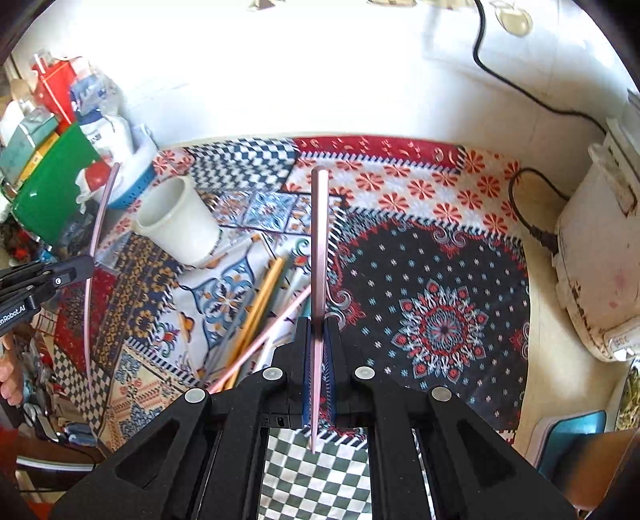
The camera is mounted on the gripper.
Input: Determine whether the surface at (125,253) or the cup is closer to the camera. Reply in plain English.
Output: It's the cup.
Input: depth of the cloth at pixel (439,280)
Reply in plain English.
Output: 242mm from the camera.
